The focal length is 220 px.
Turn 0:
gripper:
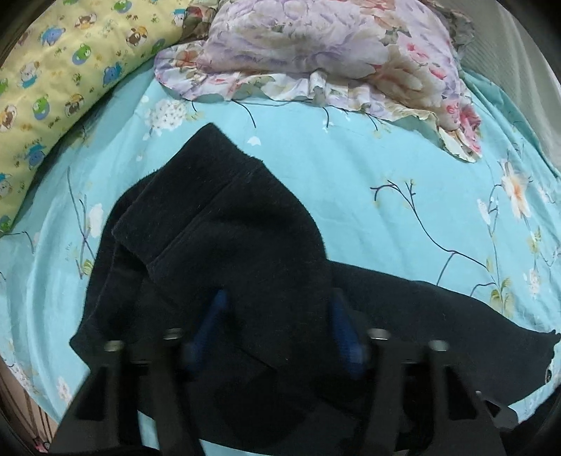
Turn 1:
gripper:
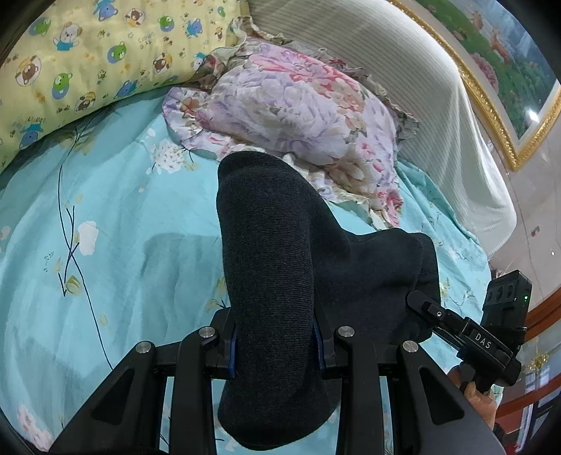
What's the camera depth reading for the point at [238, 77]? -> Roughly 26.6 cm
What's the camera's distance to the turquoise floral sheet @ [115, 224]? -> Roughly 15.9 cm
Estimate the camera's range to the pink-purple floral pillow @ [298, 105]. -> Roughly 28.6 cm
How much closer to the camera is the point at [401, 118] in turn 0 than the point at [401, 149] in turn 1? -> 24.3 cm
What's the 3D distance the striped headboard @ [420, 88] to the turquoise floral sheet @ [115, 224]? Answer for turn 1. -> Roughly 58.3 cm
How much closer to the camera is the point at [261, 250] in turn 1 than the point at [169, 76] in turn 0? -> 10.5 cm
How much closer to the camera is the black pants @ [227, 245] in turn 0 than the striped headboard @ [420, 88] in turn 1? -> 19.4 cm
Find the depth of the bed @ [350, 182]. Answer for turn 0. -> Roughly 18.7 cm
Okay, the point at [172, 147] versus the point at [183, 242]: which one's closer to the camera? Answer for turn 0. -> The point at [183, 242]
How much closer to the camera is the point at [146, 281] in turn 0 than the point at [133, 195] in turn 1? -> 4.2 cm
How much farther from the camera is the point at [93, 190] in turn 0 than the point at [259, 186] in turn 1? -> 6.9 cm
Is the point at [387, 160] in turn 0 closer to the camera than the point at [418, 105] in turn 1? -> Yes
